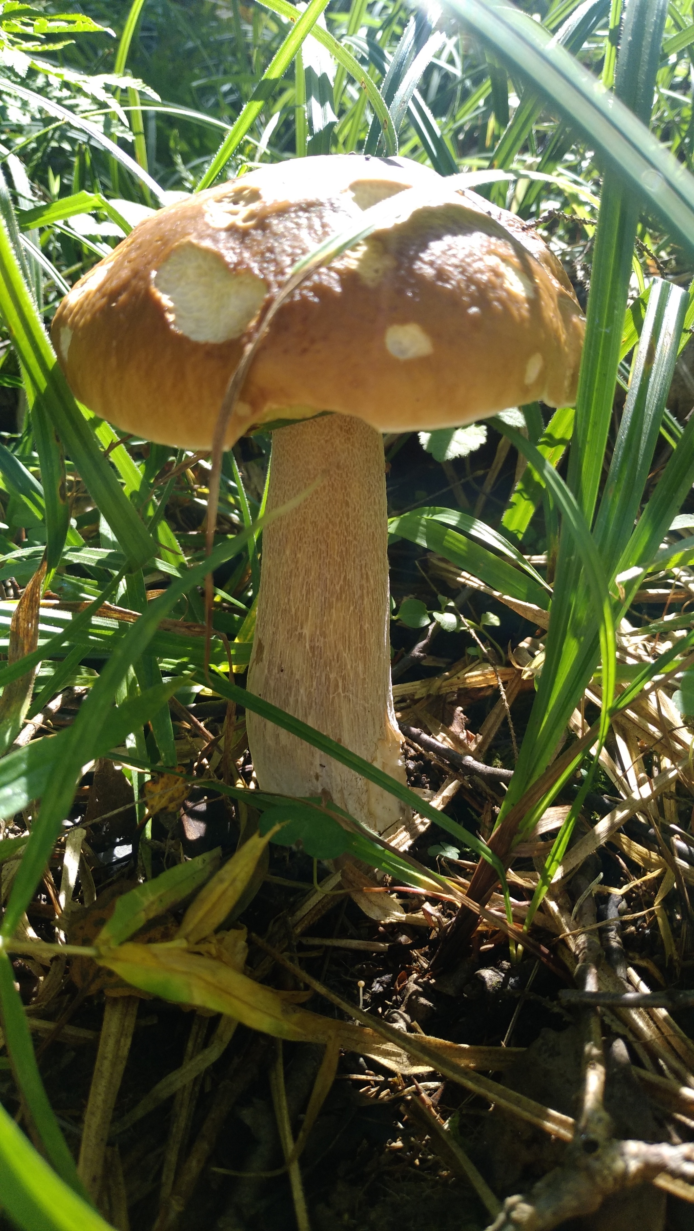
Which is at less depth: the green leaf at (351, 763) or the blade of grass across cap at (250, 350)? The blade of grass across cap.
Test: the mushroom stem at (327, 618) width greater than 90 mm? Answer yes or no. No.
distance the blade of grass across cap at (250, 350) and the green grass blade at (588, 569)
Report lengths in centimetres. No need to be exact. ~8 cm.
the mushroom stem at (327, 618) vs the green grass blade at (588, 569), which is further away The mushroom stem.
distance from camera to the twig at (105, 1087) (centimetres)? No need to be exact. ~19 cm.
